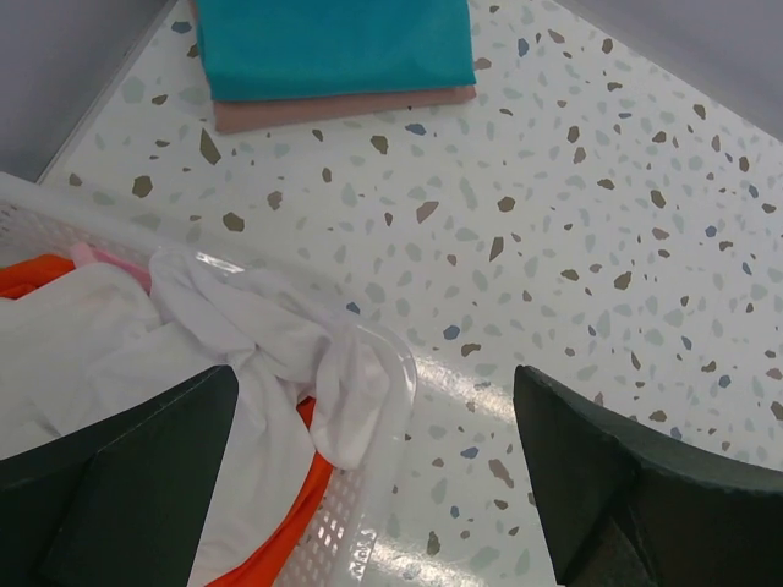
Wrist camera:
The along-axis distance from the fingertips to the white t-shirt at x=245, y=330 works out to 8.1 cm.
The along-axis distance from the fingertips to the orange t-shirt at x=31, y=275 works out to 13.2 cm.
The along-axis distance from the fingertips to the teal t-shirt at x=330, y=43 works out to 32.0 cm.
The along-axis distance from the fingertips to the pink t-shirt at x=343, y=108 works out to 32.0 cm.
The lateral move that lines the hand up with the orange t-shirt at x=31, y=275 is 22.6 cm left.
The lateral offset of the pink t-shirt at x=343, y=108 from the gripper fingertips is 3.9 cm left.
